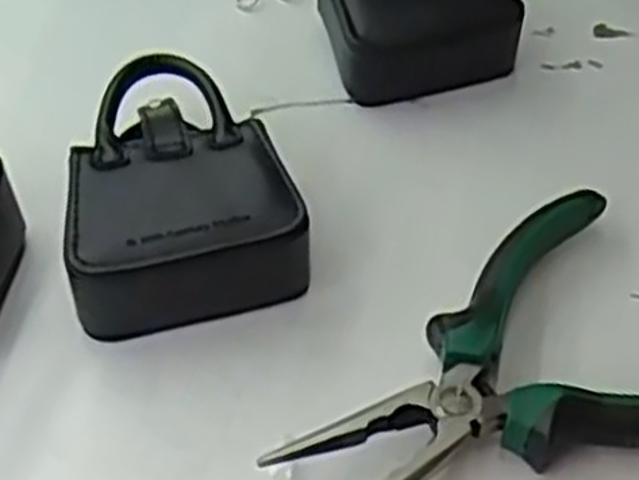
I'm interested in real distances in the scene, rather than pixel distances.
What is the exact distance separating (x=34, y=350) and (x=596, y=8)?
0.373 meters

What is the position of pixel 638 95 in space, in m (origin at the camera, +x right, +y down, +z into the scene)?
(0.138, -0.062, 0.428)

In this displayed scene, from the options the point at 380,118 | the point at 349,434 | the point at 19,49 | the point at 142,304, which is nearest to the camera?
the point at 349,434

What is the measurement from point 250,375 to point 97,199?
0.075 metres

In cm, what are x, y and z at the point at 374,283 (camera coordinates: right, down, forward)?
(1.9, 1.5, 35.5)

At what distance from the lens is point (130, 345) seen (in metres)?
0.338

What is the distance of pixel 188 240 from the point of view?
1.058ft

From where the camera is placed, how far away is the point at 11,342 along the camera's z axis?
1.124ft

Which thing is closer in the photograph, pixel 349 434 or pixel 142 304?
pixel 349 434

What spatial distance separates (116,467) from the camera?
0.311m

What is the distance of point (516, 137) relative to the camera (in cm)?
42.6

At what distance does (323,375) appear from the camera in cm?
33.1

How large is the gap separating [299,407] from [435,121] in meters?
0.152

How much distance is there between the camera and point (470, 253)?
378 mm

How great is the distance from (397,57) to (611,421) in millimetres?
171

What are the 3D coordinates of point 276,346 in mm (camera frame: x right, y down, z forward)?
(-14, 35, 341)

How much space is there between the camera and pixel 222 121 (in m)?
0.364

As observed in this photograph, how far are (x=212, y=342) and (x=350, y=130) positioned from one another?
0.113 metres

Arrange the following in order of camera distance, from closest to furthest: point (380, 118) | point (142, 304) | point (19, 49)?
point (142, 304) → point (380, 118) → point (19, 49)

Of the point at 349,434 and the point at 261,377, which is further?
the point at 261,377

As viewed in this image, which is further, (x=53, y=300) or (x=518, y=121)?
(x=518, y=121)

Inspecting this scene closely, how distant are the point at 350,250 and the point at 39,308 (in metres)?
0.108

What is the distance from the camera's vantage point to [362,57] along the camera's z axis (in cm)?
40.0
